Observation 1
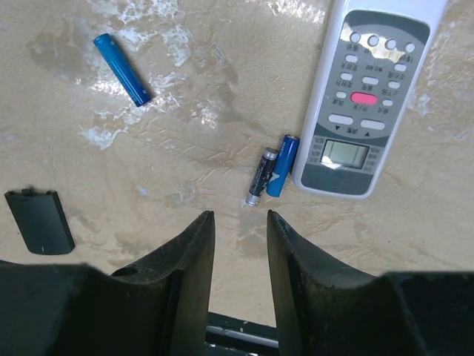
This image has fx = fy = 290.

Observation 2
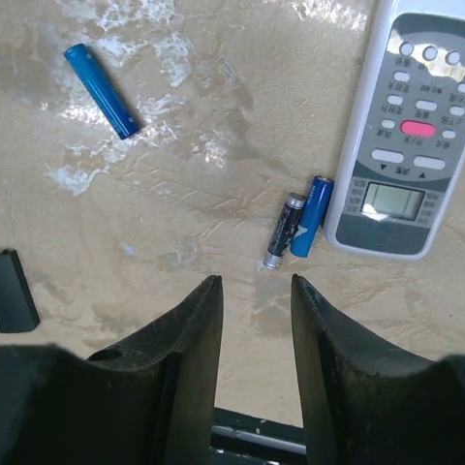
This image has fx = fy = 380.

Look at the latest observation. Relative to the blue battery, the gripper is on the right.
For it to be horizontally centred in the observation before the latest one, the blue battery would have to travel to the right.
